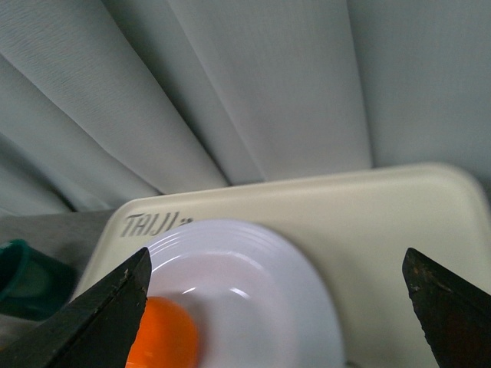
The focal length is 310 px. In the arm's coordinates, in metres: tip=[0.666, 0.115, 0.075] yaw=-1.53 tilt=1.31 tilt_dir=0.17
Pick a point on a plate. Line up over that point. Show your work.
Plate: pixel (258, 302)
Where the gripper would land: (355, 363)
Offset right in the image: about -0.065 m
Offset up in the image: about 0.050 m
Image right, in the arm's axes = (cos(yaw), sin(yaw)) = (cos(-1.53), sin(-1.53)) = (0.041, -0.999)
Image up, in the arm's axes = (-sin(yaw), cos(yaw)) = (0.999, 0.041)
Move = offset right * image right + offset up * image up = -0.065 * (0.041, -0.999) + 0.050 * (0.999, 0.041) = (0.047, 0.067) m
New position = tip + move = (0.666, 0.115) + (0.047, 0.067) = (0.713, 0.182) m
Length of the move = sqrt(0.047^2 + 0.067^2) = 0.082 m
Already lined up (within 0.02 m)? 0.082 >= 0.02, so no
